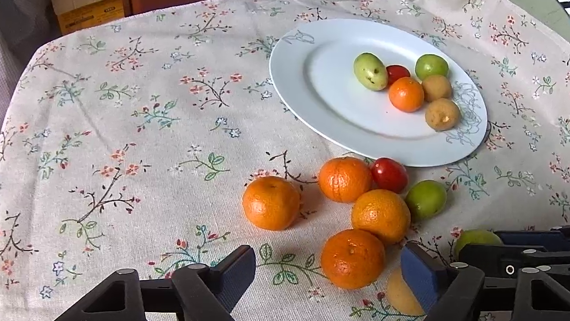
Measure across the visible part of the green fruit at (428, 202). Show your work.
Real size ≈ 2.4 cm
Opposite edges: (421, 181), (433, 216)
Size in the image = sqrt((433 - 421)^2 + (216 - 181)^2) = 37 px
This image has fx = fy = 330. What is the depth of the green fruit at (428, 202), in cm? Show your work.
Distance from the camera = focal length * real size / size in the image = 330 * 2.4 / 37 = 21.4 cm
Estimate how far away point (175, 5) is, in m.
0.321
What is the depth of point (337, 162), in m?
0.201
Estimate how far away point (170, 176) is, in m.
0.198
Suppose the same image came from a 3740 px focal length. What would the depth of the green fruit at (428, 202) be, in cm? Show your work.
Distance from the camera = focal length * real size / size in the image = 3740 * 2.4 / 37 = 242.6 cm
